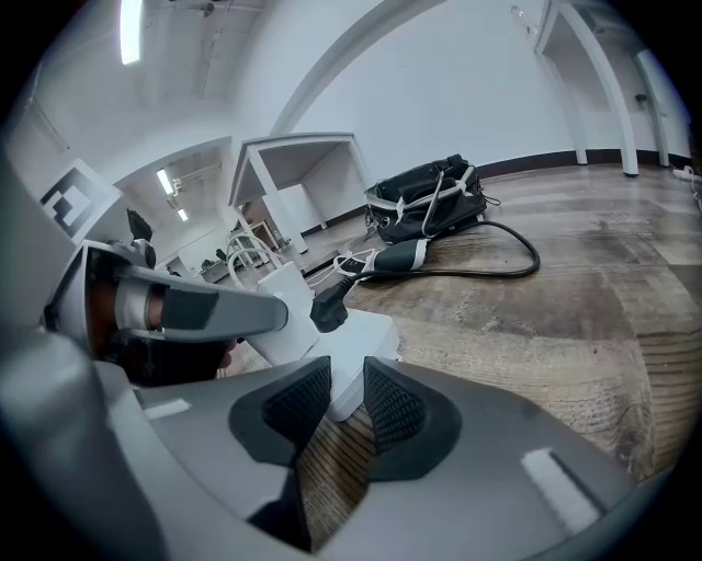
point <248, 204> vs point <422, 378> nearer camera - Point <422, 378>
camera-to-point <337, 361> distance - 11.7 centimetres
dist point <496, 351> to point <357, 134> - 175.6 centimetres
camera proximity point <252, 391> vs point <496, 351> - Point <252, 391>
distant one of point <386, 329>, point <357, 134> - Point <357, 134>
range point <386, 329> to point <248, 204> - 459.1 centimetres
